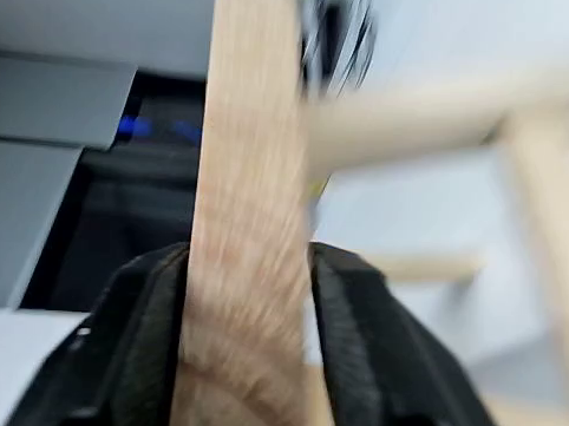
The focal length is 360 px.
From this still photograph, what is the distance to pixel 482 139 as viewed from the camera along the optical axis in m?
0.124

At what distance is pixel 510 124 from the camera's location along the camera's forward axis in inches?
4.78

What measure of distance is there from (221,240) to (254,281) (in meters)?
0.013

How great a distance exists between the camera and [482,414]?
0.053m

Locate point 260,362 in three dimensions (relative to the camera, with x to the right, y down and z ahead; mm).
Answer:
(-5, 32, 74)

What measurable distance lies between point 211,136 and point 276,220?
0.102 feet

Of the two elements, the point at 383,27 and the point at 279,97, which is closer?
the point at 279,97

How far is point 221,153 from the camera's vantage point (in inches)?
3.81

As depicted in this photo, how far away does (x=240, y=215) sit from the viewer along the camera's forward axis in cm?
8.9

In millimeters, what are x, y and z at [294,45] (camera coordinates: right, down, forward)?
(3, -53, 117)

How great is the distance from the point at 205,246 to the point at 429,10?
1.388 ft

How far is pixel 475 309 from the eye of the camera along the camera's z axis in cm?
27.5

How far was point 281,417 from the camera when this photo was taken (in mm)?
70

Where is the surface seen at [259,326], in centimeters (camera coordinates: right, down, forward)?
(-0.6, 2.5, 7.7)

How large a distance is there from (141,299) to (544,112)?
5.21 inches

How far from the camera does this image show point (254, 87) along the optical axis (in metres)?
0.108

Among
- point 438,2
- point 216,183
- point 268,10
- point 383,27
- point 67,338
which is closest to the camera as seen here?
point 67,338

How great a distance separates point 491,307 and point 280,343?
0.782 ft

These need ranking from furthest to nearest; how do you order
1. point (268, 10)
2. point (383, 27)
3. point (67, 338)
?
point (383, 27) > point (268, 10) > point (67, 338)

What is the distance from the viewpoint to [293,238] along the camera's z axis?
0.087 m

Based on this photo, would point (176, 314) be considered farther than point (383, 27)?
No

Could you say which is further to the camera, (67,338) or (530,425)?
(530,425)

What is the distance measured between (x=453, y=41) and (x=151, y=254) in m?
0.369
